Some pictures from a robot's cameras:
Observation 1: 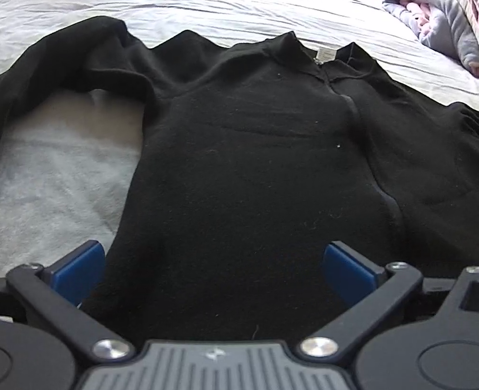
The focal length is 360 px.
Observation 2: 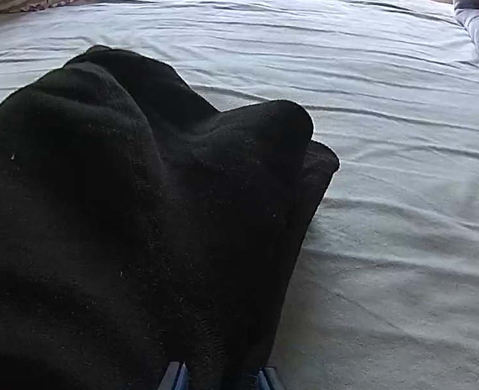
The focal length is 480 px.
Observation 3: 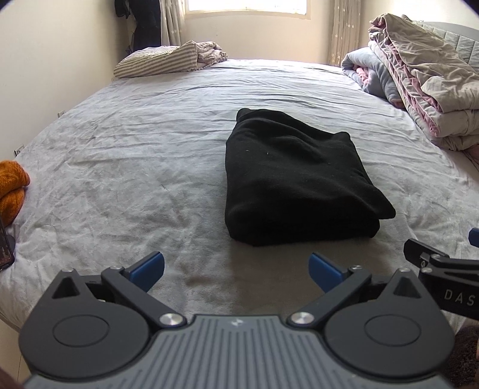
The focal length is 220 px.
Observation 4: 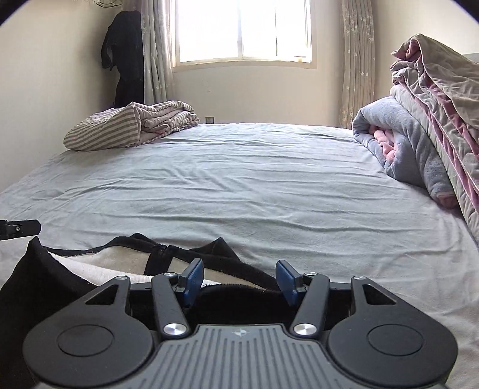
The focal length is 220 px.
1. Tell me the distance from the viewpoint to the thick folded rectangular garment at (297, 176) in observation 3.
Its depth is about 279 mm.
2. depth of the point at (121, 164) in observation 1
About 305 mm from the camera.
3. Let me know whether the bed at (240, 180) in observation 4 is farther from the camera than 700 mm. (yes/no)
no
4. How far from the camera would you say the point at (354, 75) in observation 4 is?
1597 mm or so.
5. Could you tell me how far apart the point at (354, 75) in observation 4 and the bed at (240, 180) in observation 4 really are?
Approximately 1942 mm.
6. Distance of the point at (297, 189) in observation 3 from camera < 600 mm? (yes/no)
yes
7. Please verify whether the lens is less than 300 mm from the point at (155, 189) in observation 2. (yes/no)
yes
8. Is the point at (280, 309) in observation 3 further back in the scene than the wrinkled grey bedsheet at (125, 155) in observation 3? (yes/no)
no
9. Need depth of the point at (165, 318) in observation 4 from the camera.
About 61 mm.
